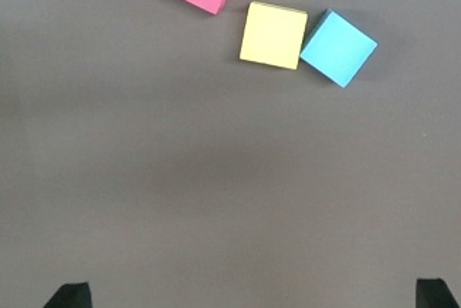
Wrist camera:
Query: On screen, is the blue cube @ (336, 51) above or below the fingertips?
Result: Above
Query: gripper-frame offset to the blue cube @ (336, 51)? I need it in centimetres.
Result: Right 6.3 centimetres, up 5.1 centimetres, forward 43.1 centimetres
